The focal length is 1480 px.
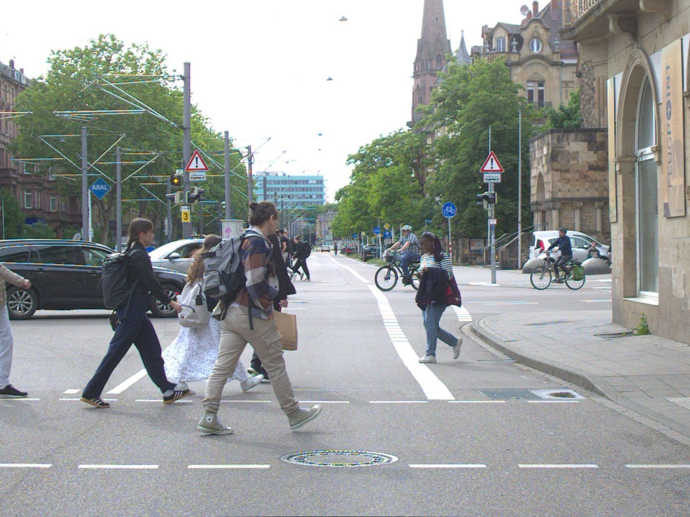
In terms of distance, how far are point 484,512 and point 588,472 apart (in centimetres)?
162

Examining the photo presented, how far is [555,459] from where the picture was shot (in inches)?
392

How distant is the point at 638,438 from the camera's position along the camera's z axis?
1113 centimetres

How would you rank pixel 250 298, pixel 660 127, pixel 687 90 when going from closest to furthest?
pixel 250 298 < pixel 687 90 < pixel 660 127

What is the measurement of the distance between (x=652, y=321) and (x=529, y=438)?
1044 centimetres

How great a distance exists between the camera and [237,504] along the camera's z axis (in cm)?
819

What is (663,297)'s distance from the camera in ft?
70.0

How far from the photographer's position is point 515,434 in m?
11.2

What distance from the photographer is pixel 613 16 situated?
21.2 meters

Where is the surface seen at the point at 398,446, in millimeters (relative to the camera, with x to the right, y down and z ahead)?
(381, 1328, 10499)

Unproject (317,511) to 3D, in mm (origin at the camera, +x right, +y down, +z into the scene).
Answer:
(-151, 1360, 7984)

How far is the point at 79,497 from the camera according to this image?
333 inches

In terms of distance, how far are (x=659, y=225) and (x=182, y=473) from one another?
14240 mm

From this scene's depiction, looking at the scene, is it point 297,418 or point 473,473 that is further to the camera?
point 297,418

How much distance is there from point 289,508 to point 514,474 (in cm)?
178

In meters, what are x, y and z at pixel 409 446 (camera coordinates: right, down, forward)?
(0.47, 1.35, 10.68)

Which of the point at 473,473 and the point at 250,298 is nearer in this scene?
the point at 473,473

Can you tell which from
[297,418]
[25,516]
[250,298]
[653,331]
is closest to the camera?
[25,516]

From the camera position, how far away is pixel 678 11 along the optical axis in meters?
18.9

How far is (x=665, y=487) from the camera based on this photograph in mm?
8881

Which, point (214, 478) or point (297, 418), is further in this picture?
point (297, 418)

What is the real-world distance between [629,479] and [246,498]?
245 centimetres

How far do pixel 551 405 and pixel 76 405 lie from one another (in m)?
4.26
